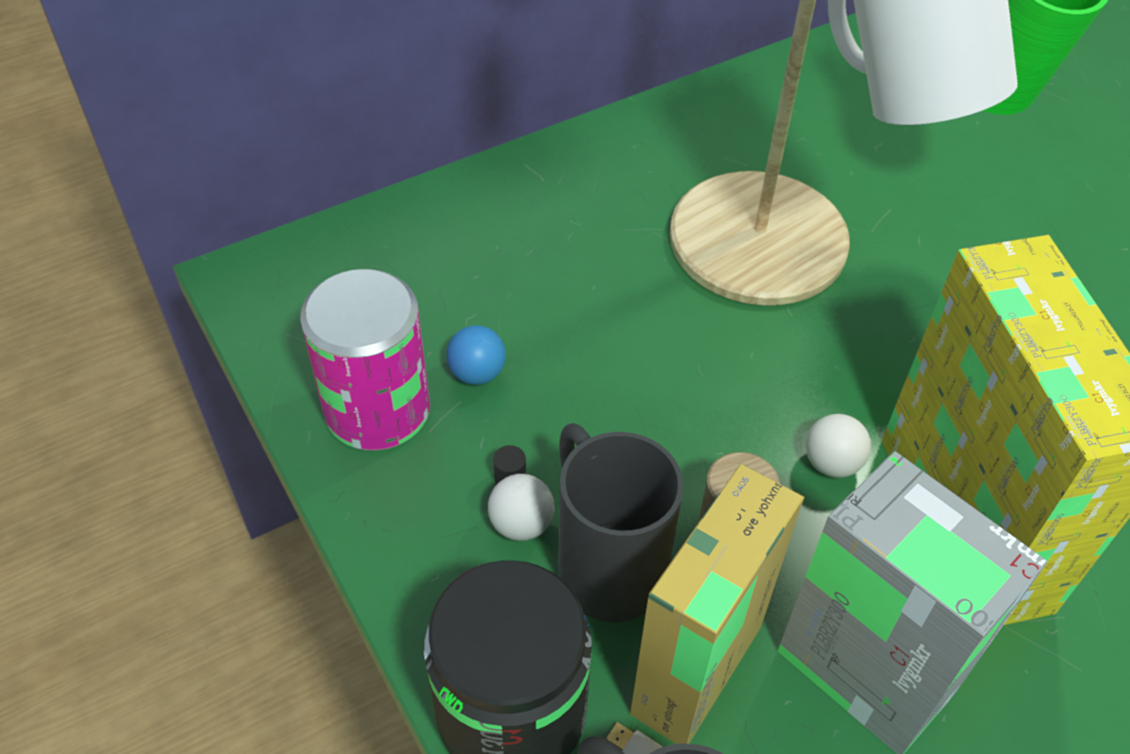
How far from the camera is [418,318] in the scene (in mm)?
739

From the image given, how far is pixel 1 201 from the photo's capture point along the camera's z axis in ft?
6.073

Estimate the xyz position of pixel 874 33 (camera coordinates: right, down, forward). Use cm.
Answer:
(16.4, -18.2, 61.4)

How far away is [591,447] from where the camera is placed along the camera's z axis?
679 mm

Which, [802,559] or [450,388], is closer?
[802,559]

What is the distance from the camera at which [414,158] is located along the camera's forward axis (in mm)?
1162

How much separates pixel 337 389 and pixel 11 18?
70.69 inches

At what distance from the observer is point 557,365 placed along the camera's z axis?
84.7cm

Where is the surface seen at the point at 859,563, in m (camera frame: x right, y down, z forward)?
(0.150, 0.095, 0.588)

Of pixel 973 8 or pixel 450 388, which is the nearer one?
pixel 973 8

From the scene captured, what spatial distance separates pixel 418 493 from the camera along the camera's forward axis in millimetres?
777

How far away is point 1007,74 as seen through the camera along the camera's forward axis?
2.014 ft

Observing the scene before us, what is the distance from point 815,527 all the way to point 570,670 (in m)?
0.248

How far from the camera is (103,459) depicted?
1550 mm

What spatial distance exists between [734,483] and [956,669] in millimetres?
143

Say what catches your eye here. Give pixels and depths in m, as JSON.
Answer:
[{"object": "ball", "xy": [521, 507], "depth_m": 0.725}, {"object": "box", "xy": [903, 599], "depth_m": 0.577}]

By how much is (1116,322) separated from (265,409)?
63.9cm

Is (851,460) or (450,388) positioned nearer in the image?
(851,460)
